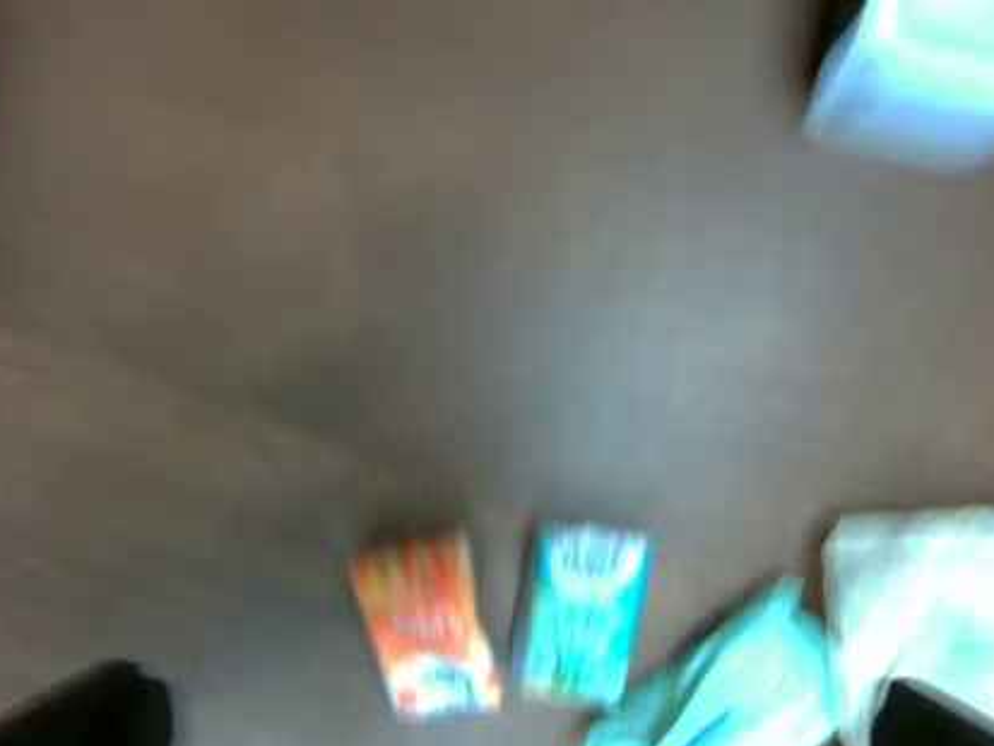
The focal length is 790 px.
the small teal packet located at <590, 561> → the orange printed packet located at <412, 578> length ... 7.7 centimetres
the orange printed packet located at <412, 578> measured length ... 7.6 centimetres
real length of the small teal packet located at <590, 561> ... 7.7 centimetres
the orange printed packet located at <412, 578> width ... 4.6 centimetres
